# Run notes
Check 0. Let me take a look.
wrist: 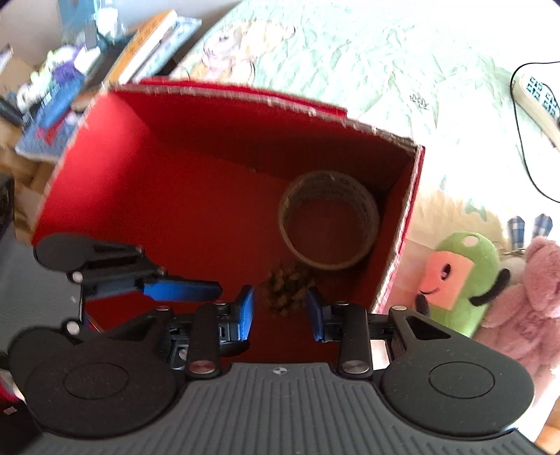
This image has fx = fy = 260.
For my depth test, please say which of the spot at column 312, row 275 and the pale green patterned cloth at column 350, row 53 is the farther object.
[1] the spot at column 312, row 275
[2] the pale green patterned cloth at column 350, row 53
[2] the pale green patterned cloth at column 350, row 53
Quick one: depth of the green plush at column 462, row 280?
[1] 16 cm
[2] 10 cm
[1] 16 cm
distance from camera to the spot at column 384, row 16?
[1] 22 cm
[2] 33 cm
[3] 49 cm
[2] 33 cm
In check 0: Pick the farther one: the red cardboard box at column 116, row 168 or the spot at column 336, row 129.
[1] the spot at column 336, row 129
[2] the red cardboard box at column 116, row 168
[2] the red cardboard box at column 116, row 168
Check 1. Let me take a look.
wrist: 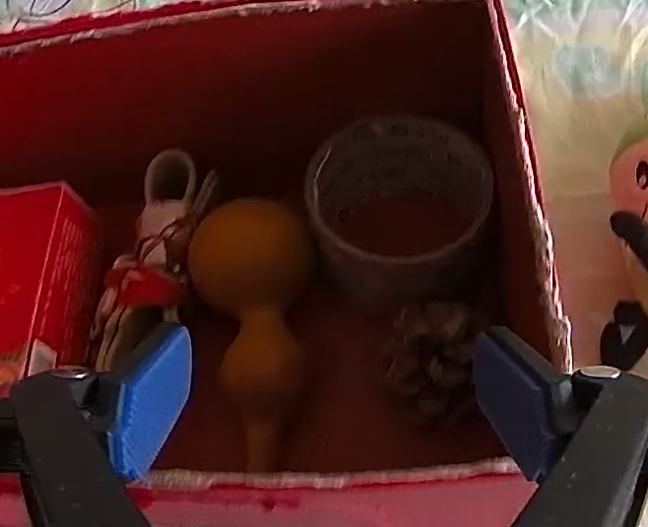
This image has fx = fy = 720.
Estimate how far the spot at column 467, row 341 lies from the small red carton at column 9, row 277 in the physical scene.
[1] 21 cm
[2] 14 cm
[1] 21 cm
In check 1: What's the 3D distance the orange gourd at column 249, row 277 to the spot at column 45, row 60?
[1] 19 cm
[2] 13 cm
[2] 13 cm
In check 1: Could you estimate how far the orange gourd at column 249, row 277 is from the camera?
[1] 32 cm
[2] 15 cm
[1] 32 cm
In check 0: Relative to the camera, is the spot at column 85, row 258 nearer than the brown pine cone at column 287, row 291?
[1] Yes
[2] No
[1] Yes
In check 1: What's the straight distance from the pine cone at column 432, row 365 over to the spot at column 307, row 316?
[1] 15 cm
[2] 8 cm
[2] 8 cm
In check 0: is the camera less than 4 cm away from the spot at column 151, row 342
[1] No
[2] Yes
[1] No
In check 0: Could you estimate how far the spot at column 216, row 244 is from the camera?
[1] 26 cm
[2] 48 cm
[1] 26 cm
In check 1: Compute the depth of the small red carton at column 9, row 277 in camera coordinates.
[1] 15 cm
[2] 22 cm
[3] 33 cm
[3] 33 cm
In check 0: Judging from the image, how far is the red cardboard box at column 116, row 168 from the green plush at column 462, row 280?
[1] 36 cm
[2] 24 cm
[1] 36 cm
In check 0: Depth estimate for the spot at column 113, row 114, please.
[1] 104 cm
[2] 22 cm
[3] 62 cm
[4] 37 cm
[2] 22 cm
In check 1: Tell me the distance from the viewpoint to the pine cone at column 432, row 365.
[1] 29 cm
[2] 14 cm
[1] 29 cm
